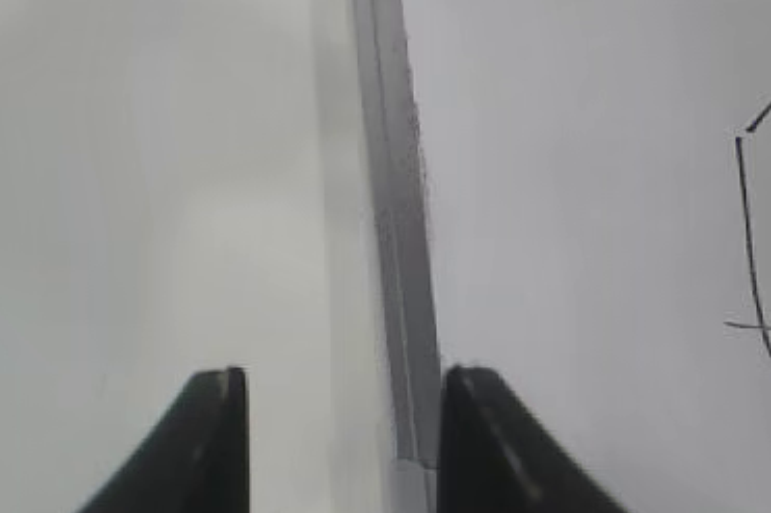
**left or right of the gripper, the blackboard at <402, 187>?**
right

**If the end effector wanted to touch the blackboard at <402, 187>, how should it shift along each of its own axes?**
1.0 inches right, 2.8 inches down, 10.2 inches forward

